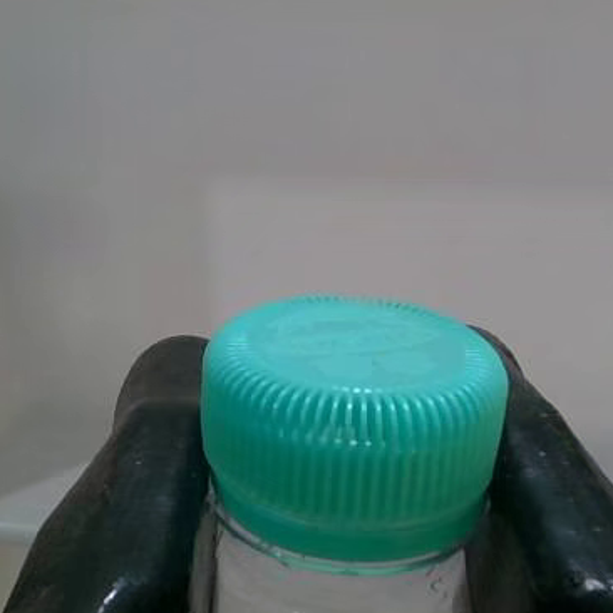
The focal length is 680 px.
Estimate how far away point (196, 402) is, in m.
0.073
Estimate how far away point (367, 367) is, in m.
0.063
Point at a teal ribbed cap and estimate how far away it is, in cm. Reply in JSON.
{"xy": [354, 411], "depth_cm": 5.9}
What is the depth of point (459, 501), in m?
0.064
